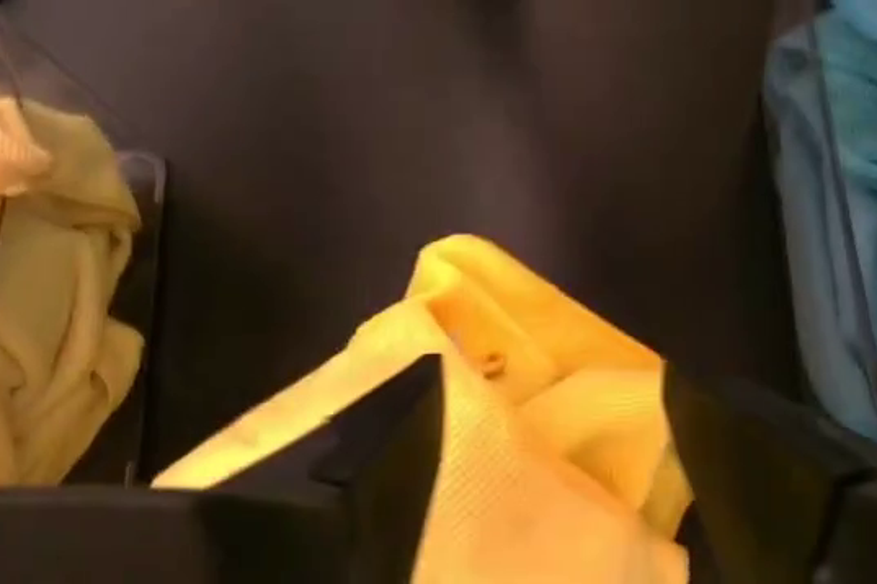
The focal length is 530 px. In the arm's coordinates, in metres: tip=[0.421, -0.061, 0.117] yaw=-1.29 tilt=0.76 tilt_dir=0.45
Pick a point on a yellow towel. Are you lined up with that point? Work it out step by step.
Yellow towel: at (562, 495)
Spot straight below the gripper: (572, 433)
Error right in the picture ≈ -0.003 m
Error up in the picture ≈ -0.019 m
Picture right, in the arm's axes = (cos(yaw), sin(yaw)) = (cos(-1.29), sin(-1.29)) = (0.277, -0.961)
Picture up, in the arm's axes = (-sin(yaw), cos(yaw)) = (0.961, 0.277)
Move = error right · picture right + error up · picture up = -0.003 · (0.277, -0.961) + (-0.019) · (0.961, 0.277) = (-0.019, -0.002) m
Goal = tip + move = (0.421, -0.061) + (-0.019, -0.002) = (0.402, -0.063) m
Distance to move = √((-0.019)² + (-0.002)²) = 0.019 m
Lined up (within 0.02 m)? 0.019 < 0.02, so yes
